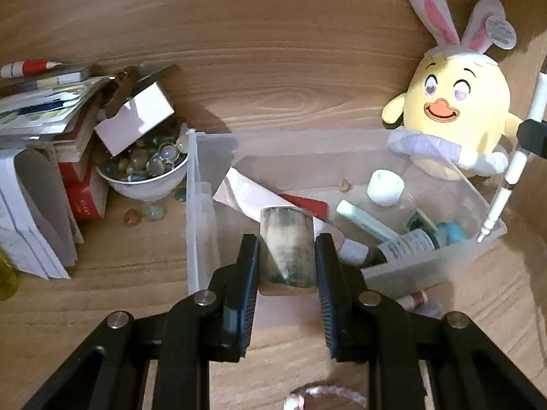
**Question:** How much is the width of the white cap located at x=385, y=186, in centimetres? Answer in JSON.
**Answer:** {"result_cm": 3.9}

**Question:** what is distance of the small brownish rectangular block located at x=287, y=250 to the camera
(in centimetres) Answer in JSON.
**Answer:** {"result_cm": 12.2}

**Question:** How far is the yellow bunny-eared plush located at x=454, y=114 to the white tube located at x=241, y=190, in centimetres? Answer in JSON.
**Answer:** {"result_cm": 25.9}

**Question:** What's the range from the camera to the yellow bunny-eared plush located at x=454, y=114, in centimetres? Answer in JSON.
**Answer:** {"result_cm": 30.3}

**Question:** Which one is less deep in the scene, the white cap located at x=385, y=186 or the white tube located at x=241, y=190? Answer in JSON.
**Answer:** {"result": "white tube"}

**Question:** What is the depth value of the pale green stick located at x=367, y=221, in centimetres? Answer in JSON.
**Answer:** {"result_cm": 27.9}

